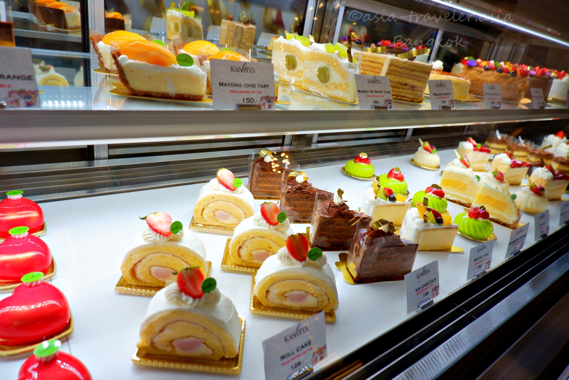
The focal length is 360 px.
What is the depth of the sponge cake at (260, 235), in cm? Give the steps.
Endpoints: (233, 260), (285, 214)
Actual size ≈ 9.8 cm
Size in pixels = √((285 − 233)² + (260 − 214)²) = 69 px
Distance = focal length × actual size / size in pixels = 360 × 9.8 / 69 = 51.1 cm
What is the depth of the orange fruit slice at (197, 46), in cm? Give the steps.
Endpoints: (182, 49), (215, 45)
Actual size ≈ 4.2 cm
Size in pixels = √((215 − 182)² + (49 − 45)²) = 33 px
Distance = focal length × actual size / size in pixels = 360 × 4.2 / 33 = 45.8 cm
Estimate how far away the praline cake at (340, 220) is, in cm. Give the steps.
Endpoints: (311, 220), (371, 220)
Actual size ≈ 9.6 cm
Size in pixels = 371 − 311 = 60 px
Distance = focal length × actual size / size in pixels = 360 × 9.6 / 60 = 57.6 cm
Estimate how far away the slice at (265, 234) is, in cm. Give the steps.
Endpoints: (232, 260), (285, 214)
Actual size ≈ 9.8 cm
Size in pixels = √((285 − 232)² + (260 − 214)²) = 70 px
Distance = focal length × actual size / size in pixels = 360 × 9.8 / 70 = 50.4 cm
